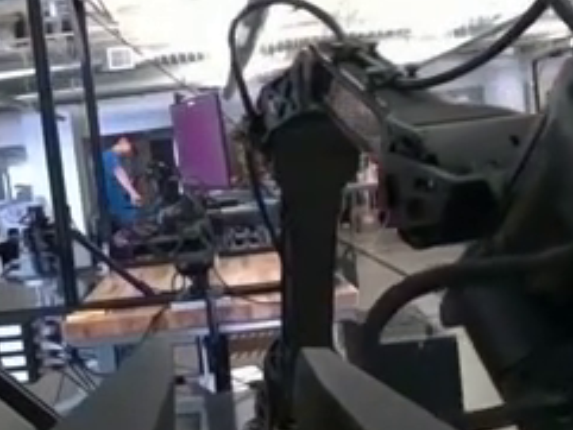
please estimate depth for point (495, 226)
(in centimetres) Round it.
35

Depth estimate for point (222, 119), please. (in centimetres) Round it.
333

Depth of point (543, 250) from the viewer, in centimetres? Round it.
31

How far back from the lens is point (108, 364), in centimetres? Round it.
210

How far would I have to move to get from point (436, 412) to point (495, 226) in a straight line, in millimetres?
2252

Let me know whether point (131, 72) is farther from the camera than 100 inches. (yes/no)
Yes

